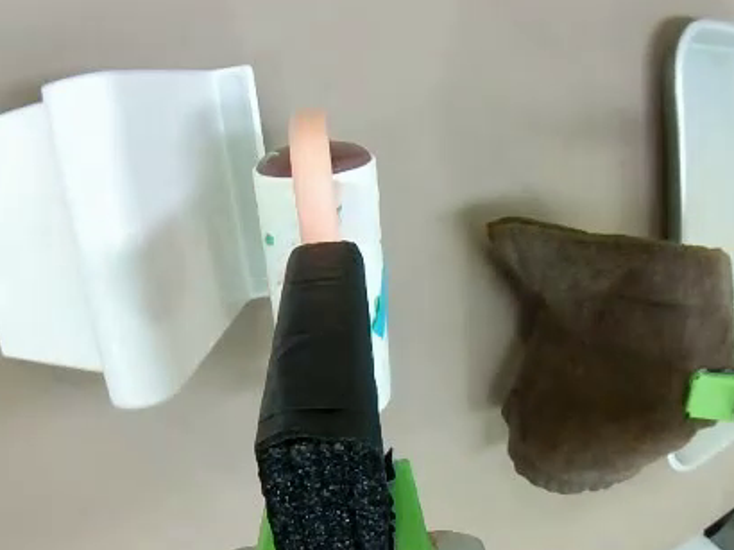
Which one is less deep in the scene, point (419, 316) or point (564, 430)?
point (564, 430)

What is the true 3D distance from point (564, 430) to point (419, 316), in millimetres? Leave out the unit.
104

quick check: point (260, 253) or point (466, 242) closer to cam?
point (260, 253)

What depth would a depth sensor at the camera report for point (640, 65), in millimetres? Leave out the unit.
414

500 millimetres — is point (457, 43) closer than that to the camera?
Yes.

I'd like the distance from the camera to point (414, 334). Use millimetres. Leave out the unit.
365

I want to know how far point (640, 65) is from point (466, 242). Use millimetres. Leave out the unit.
193

